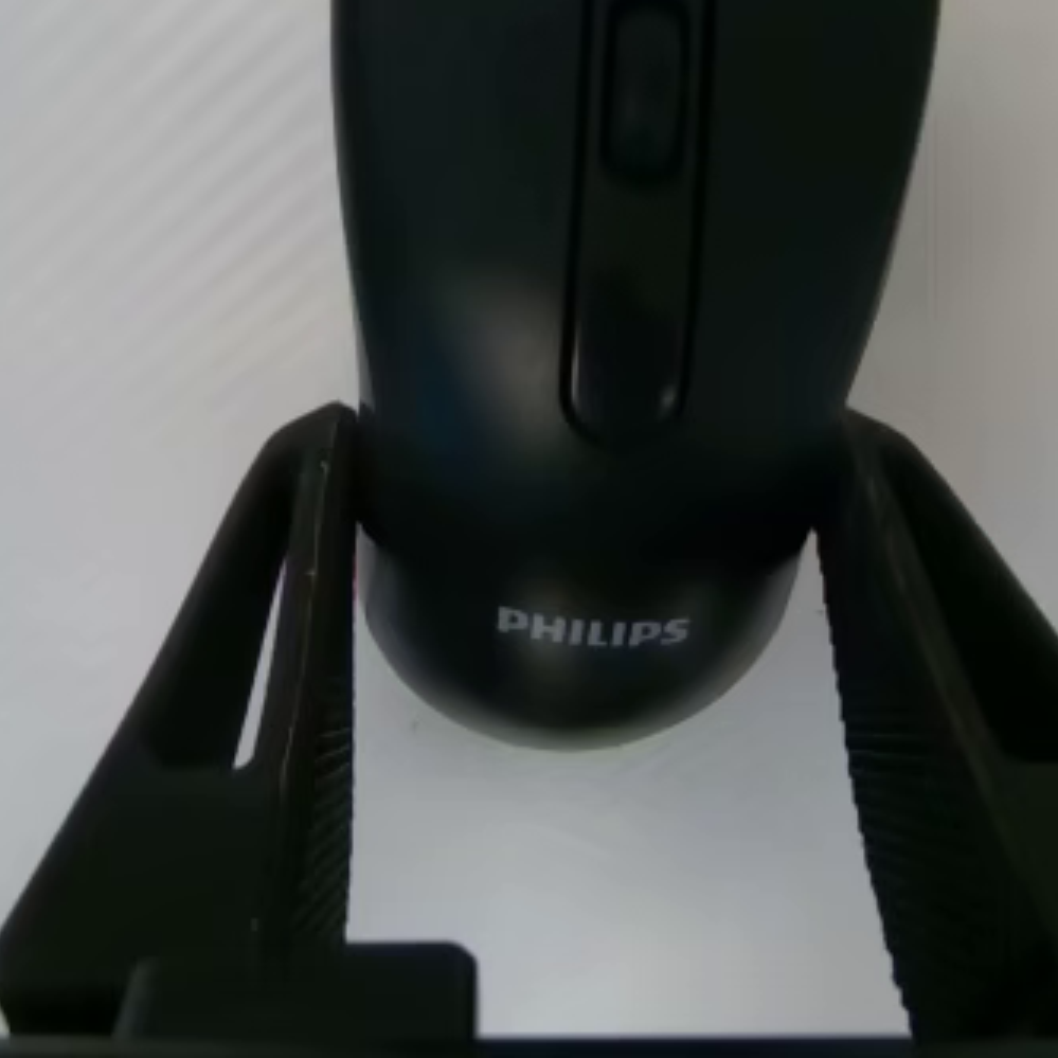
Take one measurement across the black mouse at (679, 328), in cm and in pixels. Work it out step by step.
Actual size ≈ 5.0 cm
Edge pixels: (360, 328), (868, 328)
Size in pixels = 868 - 360 = 508 px
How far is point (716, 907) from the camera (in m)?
0.205
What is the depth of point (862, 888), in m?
0.203
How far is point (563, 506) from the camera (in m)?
0.101
